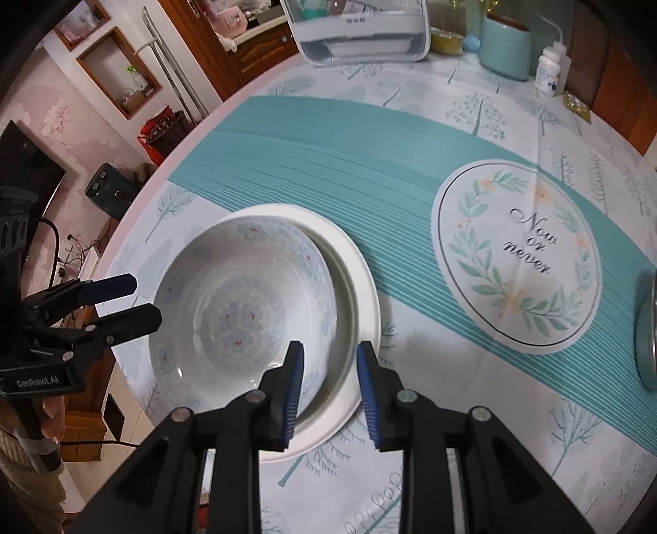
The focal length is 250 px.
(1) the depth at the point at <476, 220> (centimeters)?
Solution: 19.4 centimeters from the camera.
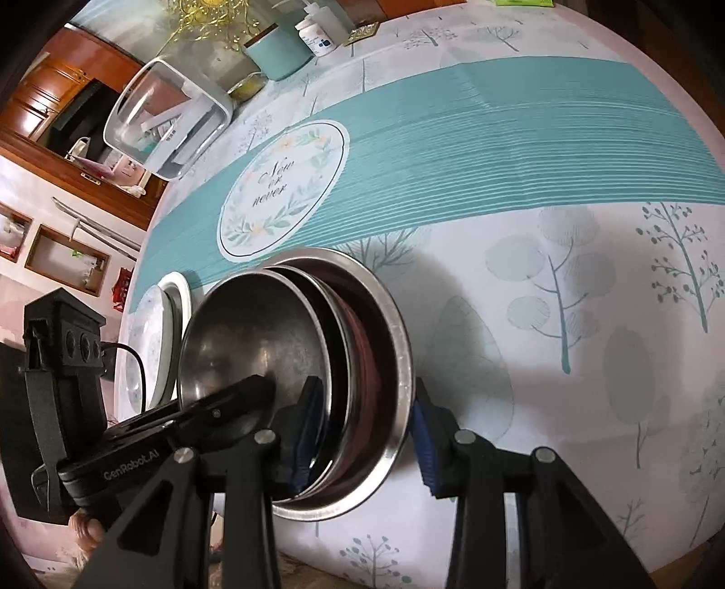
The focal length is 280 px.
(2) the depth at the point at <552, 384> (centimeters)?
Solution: 11.7 centimeters from the camera.
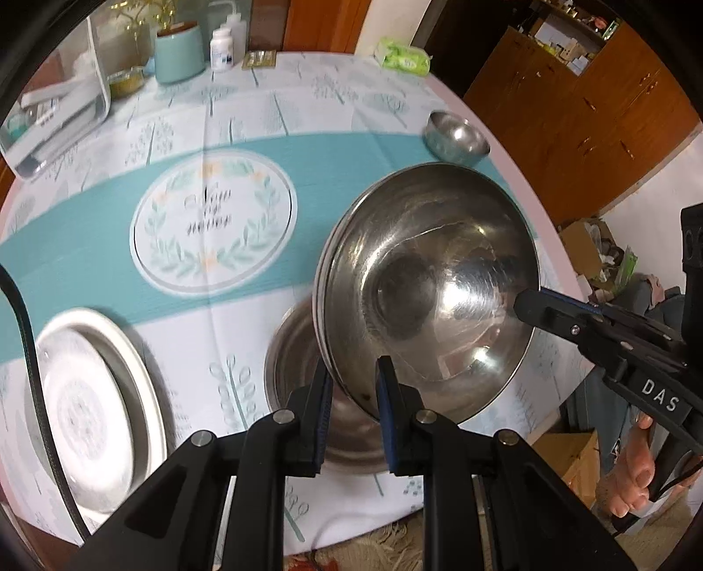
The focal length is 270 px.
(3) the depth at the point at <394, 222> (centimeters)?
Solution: 13.2 centimeters from the camera.
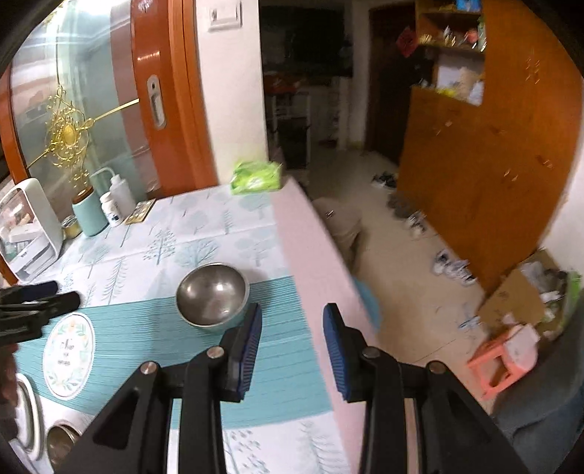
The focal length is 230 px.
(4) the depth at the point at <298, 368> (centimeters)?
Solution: 26.3 centimeters from the camera.
